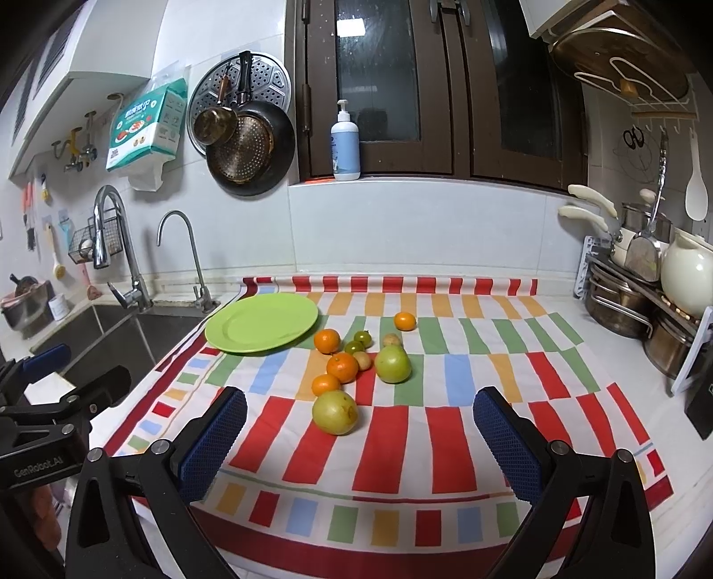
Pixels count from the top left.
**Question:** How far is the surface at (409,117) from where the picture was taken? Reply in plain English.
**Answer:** The surface at (409,117) appears at a camera distance of 0.523 meters.

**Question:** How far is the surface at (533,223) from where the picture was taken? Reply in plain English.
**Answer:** The surface at (533,223) appears at a camera distance of 0.524 meters.

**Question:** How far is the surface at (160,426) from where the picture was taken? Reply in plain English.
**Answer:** The surface at (160,426) appears at a camera distance of 0.267 meters.

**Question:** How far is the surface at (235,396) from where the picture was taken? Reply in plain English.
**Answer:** The surface at (235,396) appears at a camera distance of 0.094 meters.

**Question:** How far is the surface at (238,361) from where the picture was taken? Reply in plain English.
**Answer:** The surface at (238,361) appears at a camera distance of 0.401 meters.

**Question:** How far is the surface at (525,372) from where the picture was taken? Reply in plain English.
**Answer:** The surface at (525,372) appears at a camera distance of 0.347 meters.

